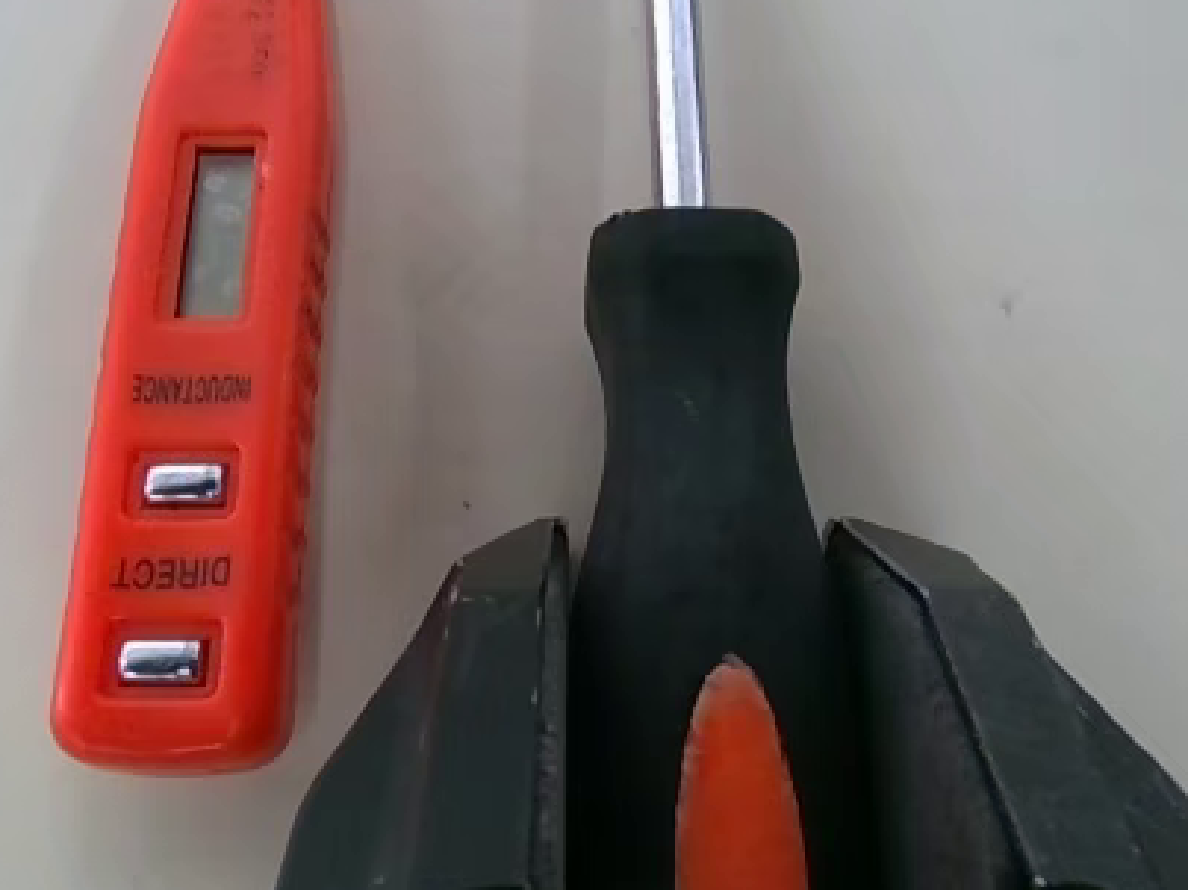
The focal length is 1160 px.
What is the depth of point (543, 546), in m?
0.086
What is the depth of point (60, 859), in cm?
9.1
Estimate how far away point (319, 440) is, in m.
0.101
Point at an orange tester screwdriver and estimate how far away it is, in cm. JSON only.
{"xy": [175, 673], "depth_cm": 8.3}
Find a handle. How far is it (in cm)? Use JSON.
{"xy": [700, 573], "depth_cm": 8.3}
